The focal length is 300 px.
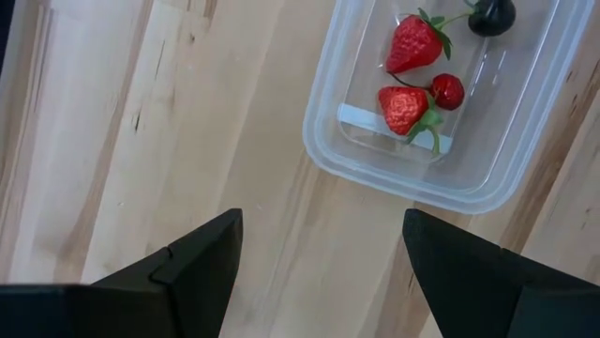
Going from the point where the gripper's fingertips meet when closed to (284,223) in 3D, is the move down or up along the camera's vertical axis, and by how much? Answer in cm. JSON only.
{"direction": "down", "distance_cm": 2.0}

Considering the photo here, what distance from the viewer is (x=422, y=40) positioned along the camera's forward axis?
179 millimetres

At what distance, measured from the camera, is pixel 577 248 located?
224 mm

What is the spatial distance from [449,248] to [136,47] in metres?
0.236

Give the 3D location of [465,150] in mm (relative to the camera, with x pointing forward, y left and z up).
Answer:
(214, -116, 15)

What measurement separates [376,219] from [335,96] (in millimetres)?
95

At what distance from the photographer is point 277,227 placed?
23.0cm

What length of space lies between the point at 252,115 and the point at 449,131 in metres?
0.141

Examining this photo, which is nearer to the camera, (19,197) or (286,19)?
(286,19)

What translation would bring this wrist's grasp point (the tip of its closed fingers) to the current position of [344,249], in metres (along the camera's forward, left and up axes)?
(0.121, -0.022, -0.040)

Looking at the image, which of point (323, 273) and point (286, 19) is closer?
point (286, 19)

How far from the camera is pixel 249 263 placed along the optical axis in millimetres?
234

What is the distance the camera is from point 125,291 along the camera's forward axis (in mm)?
45

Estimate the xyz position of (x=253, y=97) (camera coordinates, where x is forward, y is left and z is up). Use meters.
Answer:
(0.219, 0.035, 0.054)

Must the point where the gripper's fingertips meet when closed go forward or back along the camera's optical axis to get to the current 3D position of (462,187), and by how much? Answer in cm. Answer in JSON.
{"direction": "forward", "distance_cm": 7.9}

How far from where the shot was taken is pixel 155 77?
8.62 inches

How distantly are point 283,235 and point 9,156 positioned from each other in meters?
0.217

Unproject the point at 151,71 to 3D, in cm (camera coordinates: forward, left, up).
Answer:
(21.8, 10.9, 7.2)

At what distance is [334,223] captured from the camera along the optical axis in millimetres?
228

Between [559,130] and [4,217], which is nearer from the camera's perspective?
[559,130]

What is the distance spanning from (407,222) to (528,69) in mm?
180

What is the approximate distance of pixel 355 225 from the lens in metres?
0.228

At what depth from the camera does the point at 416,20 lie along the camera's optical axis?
18.0 centimetres

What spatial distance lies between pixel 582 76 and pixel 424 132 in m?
0.115

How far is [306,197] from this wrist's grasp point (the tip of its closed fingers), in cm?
11.7
